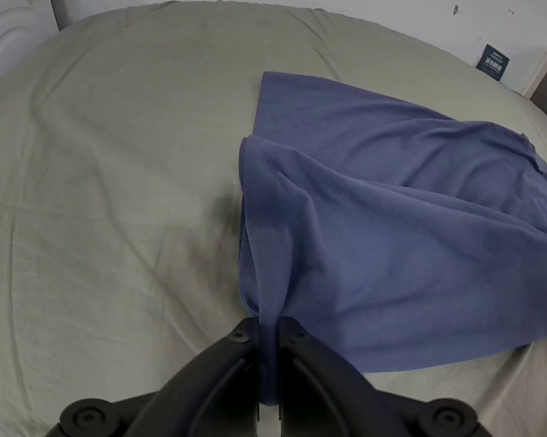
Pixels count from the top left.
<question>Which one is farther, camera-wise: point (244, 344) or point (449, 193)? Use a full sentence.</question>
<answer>Looking at point (244, 344) and point (449, 193), the one further back is point (449, 193).</answer>
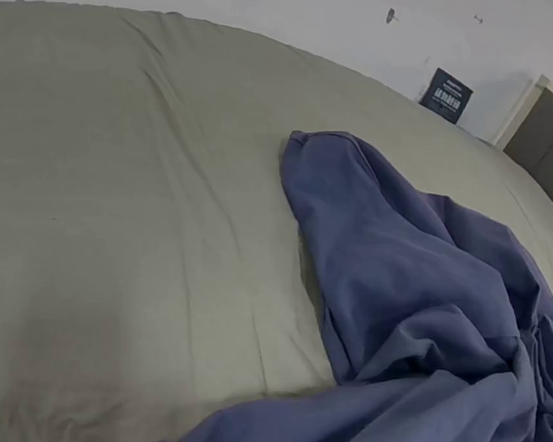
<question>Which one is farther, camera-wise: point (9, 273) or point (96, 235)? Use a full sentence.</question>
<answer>Looking at point (9, 273) and point (96, 235), the one further back is point (96, 235).</answer>
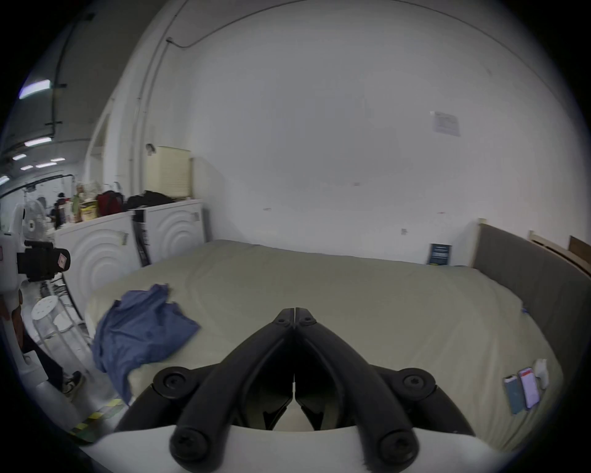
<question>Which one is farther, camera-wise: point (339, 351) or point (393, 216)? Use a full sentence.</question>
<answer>Looking at point (339, 351) and point (393, 216), the one further back is point (393, 216).</answer>
